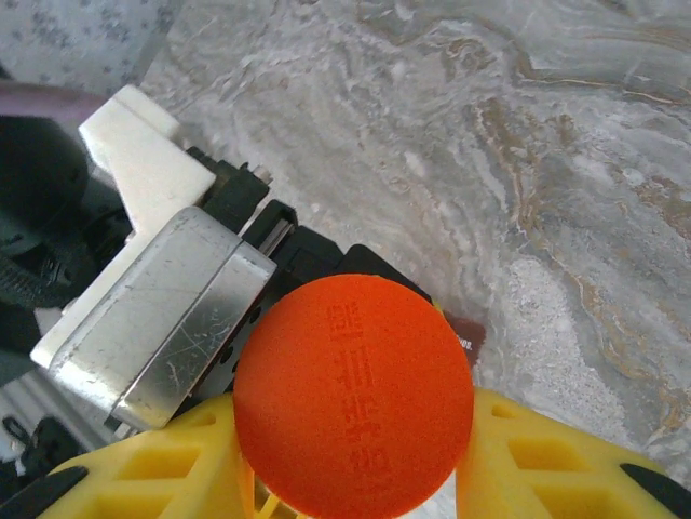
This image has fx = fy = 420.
what depth is the round orange cap at (354, 396) at 0.077 metres
How far does the spot at pixel (154, 428) sit from the spot at pixel (447, 487)? 0.052 metres
Please tell me the depth of the spot at pixel (450, 344) as seen from the camera. 0.081 metres
Which of the spot at pixel (278, 53) and the spot at pixel (154, 428) is the camera farther from? the spot at pixel (278, 53)
Is it more than 1 metre from the camera to the spot at pixel (380, 190)? no
How far does the spot at pixel (524, 27) lie from the point of view of this shot? 0.406 metres
How much is the distance from the spot at pixel (524, 27) to the round orange cap at (354, 396)? 0.448 metres
